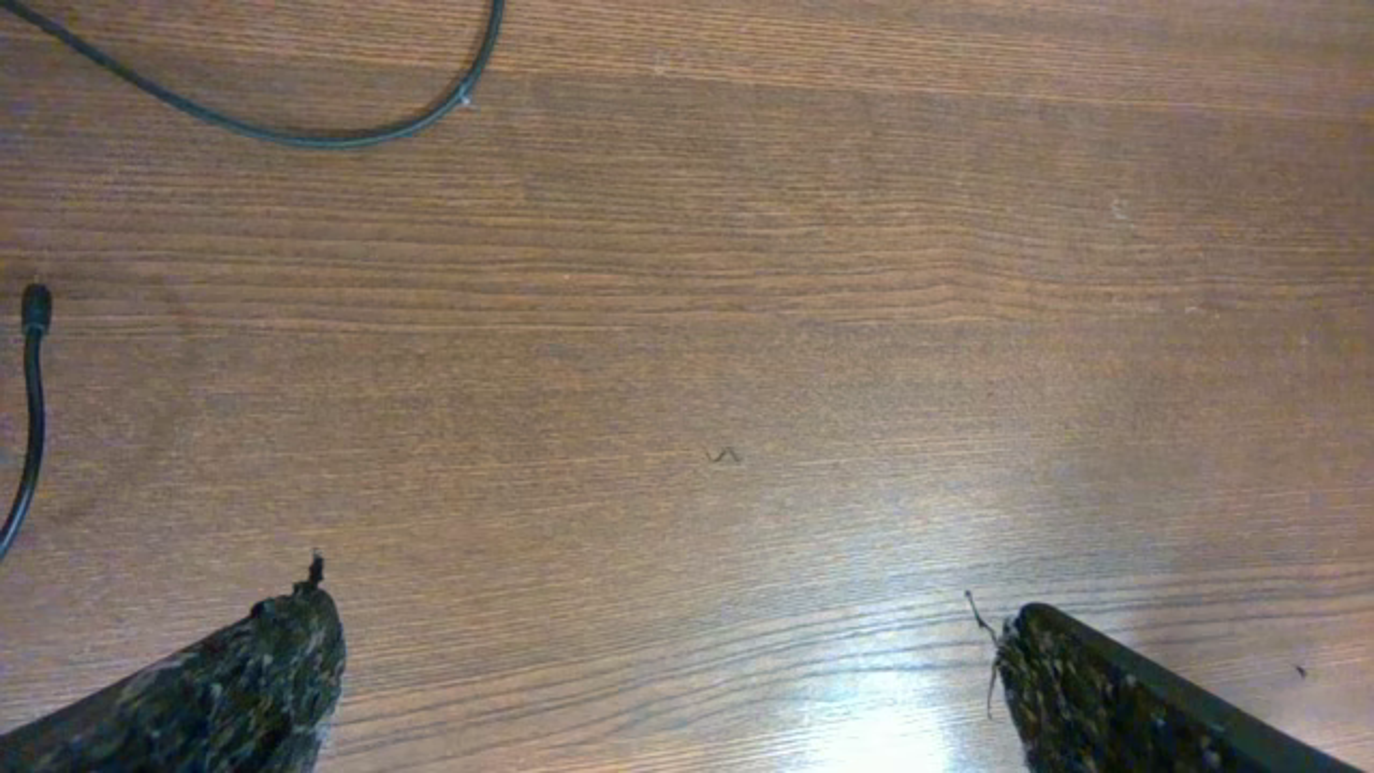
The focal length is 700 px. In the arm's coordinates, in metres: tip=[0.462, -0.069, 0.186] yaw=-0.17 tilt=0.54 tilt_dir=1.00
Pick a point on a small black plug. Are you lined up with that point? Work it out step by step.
Small black plug: pixel (35, 293)
Where the gripper would land: (578, 489)
Gap right in the image ≈ -0.188 m
Gap up in the image ≈ 0.071 m
Image right, in the arm's axes = (cos(yaw), sin(yaw)) = (cos(-0.17), sin(-0.17)) = (0.986, -0.169)
Image up, in the arm's axes = (-sin(yaw), cos(yaw)) = (0.169, 0.986)
Move = gap right × image right + gap up × image up = -0.188 × (0.986, -0.169) + 0.071 × (0.169, 0.986) = (-0.173, 0.102) m
Goal = tip + move = (0.462, -0.069) + (-0.173, 0.102) = (0.289, 0.033) m
Length of the move = √((-0.173)² + 0.102²) = 0.201 m
Lined up (within 0.02 m)? 0.201 ≥ 0.02, so no
